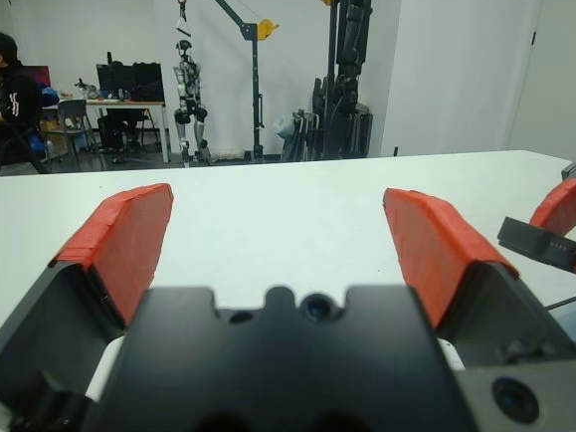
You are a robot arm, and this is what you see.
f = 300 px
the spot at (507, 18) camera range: 152 cm
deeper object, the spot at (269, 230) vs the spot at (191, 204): The spot at (191, 204)
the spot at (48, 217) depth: 31 cm
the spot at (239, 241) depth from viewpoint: 30 cm
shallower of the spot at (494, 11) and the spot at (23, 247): The spot at (23, 247)
